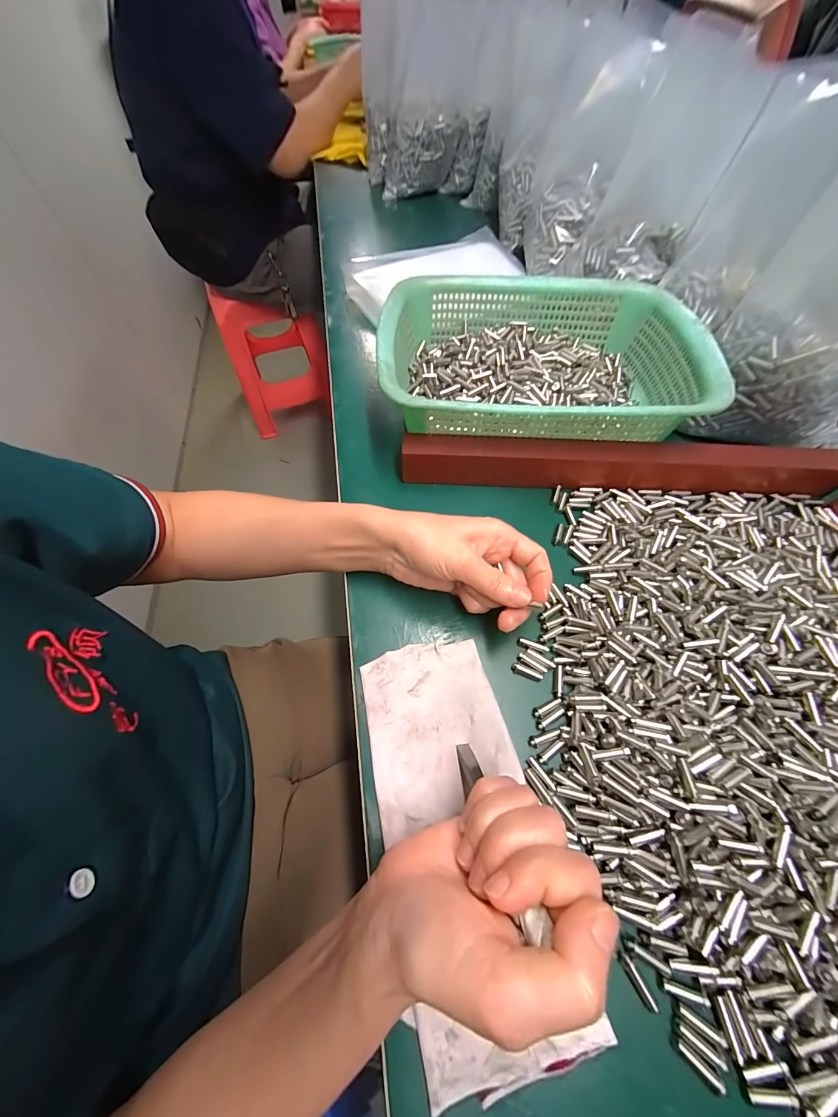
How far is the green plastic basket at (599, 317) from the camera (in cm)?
36.5
